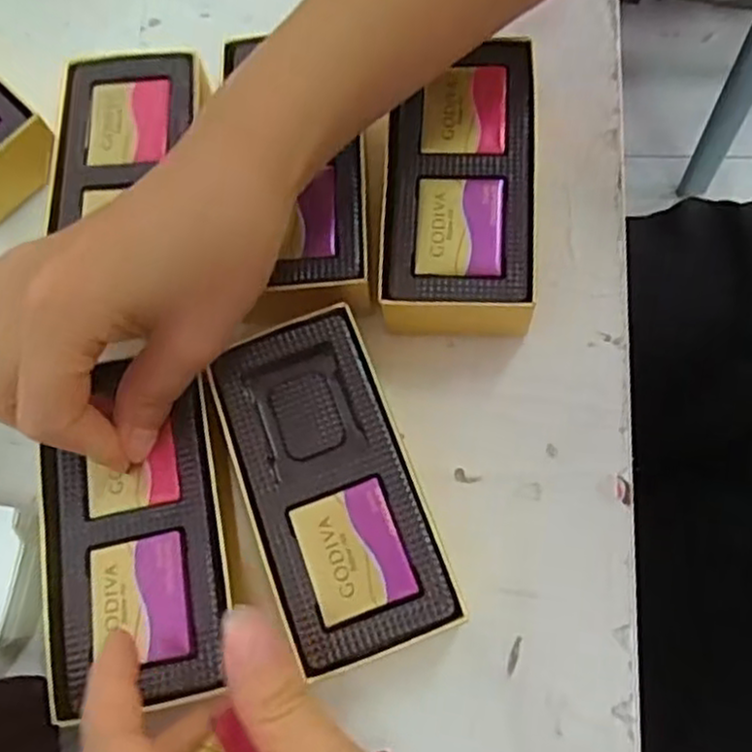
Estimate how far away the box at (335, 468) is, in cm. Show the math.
Endpoints: (268, 330), (388, 652)
Physical span ≈ 11.9 cm
Span in pixels = sqrt((388 - 268)^2 + (652 - 330)^2) = 344 px
Focal length ≈ 720 px
Depth = focal length * physical span / span in pixels = 720 * 11.9 / 344 = 24.9 cm
